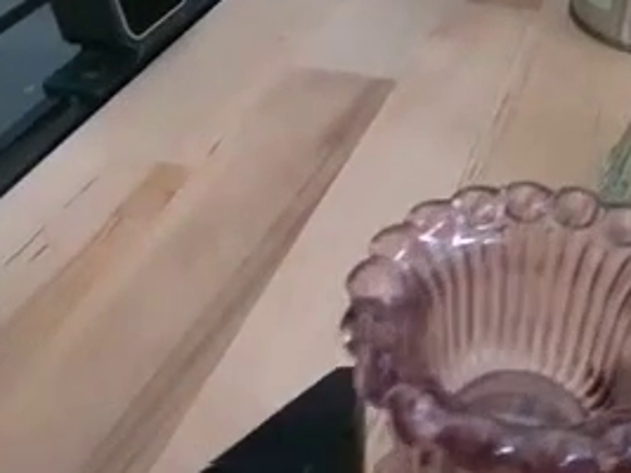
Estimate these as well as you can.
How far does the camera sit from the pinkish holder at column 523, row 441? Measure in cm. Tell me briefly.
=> I'd estimate 7.0 cm.
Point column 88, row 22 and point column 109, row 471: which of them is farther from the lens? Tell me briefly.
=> It would be point column 88, row 22.
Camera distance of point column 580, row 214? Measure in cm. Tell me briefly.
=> Its depth is about 8.7 cm.
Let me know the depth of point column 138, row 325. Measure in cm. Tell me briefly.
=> Its depth is about 21.5 cm.
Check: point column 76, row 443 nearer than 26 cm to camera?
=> Yep
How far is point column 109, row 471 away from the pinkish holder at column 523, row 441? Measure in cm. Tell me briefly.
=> About 13.6 cm.
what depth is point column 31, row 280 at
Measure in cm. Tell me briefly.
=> About 23.4 cm.
